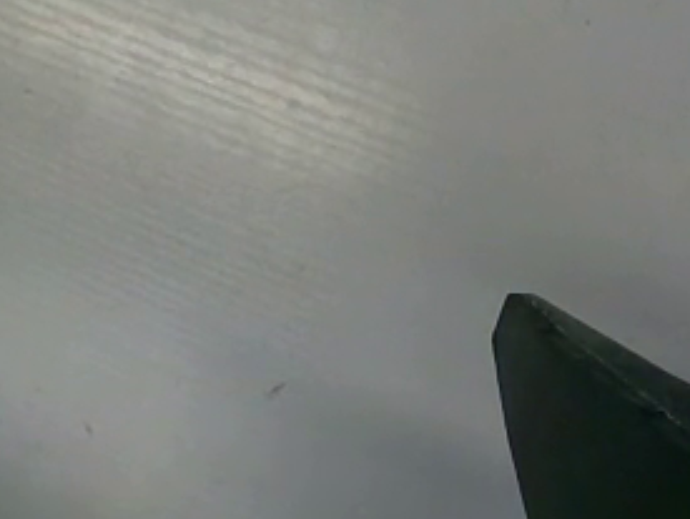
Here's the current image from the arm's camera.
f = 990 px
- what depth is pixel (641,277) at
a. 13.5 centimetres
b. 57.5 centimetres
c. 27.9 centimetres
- c.
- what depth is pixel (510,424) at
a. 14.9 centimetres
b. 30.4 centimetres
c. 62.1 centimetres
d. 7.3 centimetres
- a.
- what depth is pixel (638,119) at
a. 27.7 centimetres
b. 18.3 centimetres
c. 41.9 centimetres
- a.
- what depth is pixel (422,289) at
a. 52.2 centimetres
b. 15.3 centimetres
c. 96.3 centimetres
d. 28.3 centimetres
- d.
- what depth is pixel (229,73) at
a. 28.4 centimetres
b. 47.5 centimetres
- a.
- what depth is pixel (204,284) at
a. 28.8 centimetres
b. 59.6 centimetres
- a.
